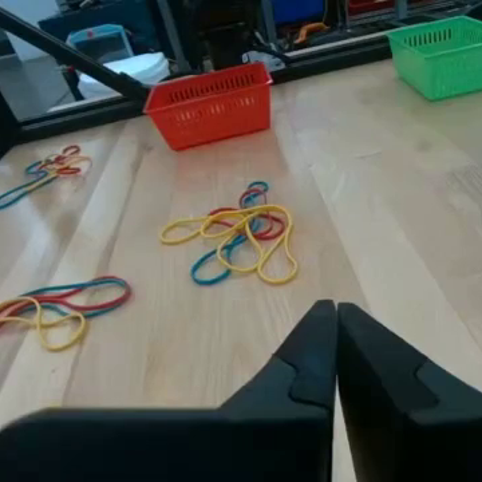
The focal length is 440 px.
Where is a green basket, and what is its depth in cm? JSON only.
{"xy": [451, 52], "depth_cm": 47.3}
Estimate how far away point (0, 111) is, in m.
0.643
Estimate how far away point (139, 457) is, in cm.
3.5
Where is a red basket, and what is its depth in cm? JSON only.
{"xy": [208, 107], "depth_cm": 49.5}
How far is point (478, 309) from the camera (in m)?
0.251
